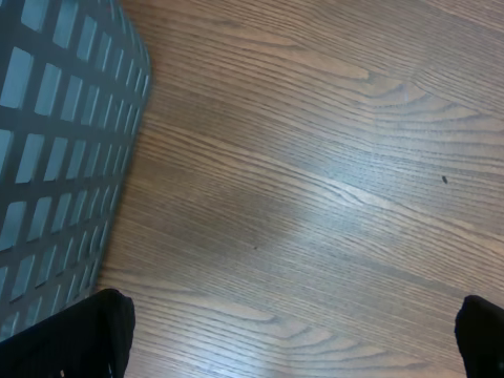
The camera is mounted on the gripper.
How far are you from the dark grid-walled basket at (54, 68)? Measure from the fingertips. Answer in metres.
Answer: 0.180 metres
